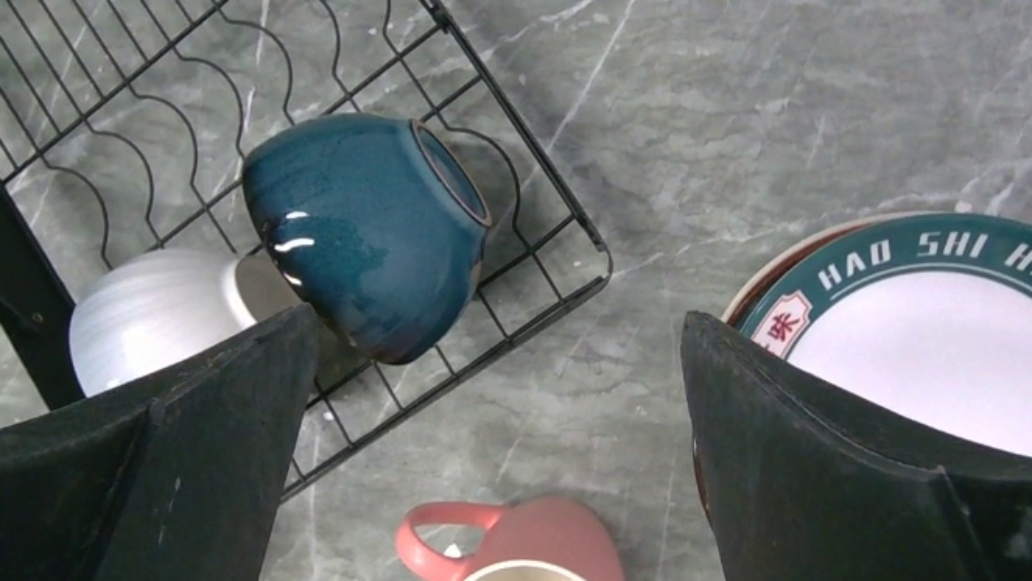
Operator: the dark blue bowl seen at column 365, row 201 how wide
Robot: 8.9 cm
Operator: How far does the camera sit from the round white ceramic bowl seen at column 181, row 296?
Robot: 29.7 cm
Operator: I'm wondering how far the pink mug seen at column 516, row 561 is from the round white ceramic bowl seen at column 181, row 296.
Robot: 18.5 cm
